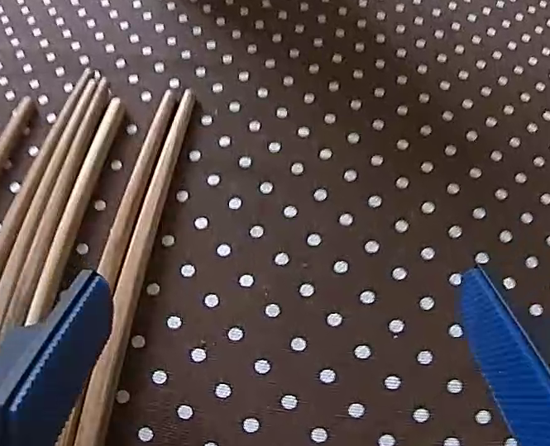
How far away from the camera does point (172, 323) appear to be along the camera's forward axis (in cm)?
14.3

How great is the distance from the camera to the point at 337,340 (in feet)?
0.456

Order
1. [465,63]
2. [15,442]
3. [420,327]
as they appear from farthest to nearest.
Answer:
[465,63] → [420,327] → [15,442]

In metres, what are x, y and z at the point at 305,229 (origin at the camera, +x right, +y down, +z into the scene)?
(0.009, 0.002, 0.157)

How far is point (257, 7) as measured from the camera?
8.47 inches

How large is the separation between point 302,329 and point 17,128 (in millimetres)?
130

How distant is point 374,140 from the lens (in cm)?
17.5

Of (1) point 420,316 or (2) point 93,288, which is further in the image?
(1) point 420,316

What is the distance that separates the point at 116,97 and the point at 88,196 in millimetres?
48

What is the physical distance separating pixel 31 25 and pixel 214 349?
0.179 m

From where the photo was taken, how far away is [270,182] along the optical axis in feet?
0.547

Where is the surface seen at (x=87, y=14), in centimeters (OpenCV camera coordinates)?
(-9.0, -9.6, 21.6)

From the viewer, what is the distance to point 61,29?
210mm

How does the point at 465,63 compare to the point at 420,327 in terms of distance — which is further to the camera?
the point at 465,63

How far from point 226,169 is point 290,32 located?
0.076m

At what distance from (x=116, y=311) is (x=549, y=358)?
0.109 metres

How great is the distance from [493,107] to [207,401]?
0.147 meters

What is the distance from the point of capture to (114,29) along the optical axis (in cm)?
20.9

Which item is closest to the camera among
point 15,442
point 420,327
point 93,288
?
point 15,442

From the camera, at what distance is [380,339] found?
13.9cm

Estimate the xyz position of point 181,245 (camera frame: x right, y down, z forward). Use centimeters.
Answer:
(-2.8, 0.7, 15.5)

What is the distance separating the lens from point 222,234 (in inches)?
6.16

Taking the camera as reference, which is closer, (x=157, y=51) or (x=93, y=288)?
(x=93, y=288)
